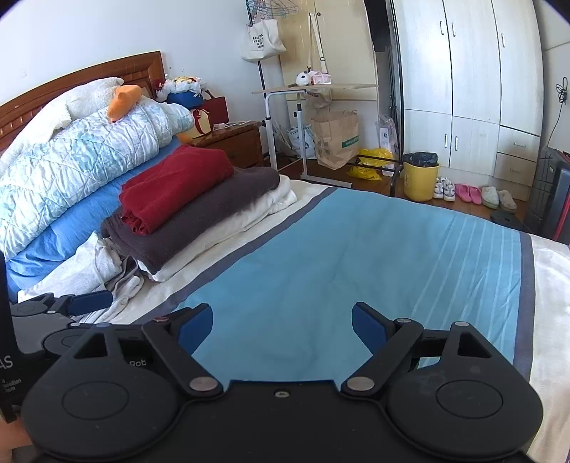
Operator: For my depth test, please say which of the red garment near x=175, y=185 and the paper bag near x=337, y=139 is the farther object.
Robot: paper bag
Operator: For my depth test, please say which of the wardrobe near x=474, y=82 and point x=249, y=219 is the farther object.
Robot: wardrobe near x=474, y=82
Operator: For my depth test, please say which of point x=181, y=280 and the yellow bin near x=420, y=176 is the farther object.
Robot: yellow bin near x=420, y=176
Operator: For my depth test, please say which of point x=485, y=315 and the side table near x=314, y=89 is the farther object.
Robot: side table near x=314, y=89
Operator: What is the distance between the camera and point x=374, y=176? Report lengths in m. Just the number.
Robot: 1.697
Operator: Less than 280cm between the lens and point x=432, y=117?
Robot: Yep
